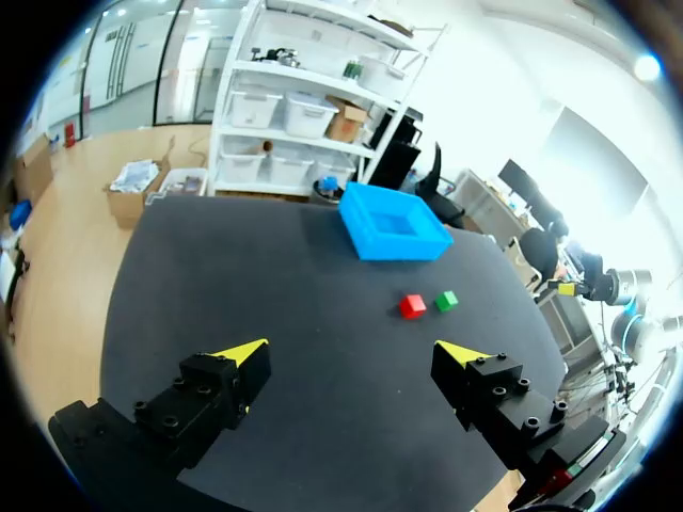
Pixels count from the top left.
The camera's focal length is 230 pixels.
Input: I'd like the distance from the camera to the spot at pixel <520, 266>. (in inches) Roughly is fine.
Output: 57
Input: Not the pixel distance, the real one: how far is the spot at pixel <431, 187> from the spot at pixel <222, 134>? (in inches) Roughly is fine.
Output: 62
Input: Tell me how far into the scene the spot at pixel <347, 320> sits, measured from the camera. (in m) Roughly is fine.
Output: 0.32
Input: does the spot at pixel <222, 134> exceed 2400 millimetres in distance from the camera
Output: No
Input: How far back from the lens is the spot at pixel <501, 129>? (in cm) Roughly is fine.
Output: 208
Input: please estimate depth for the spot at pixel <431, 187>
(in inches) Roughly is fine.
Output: 62
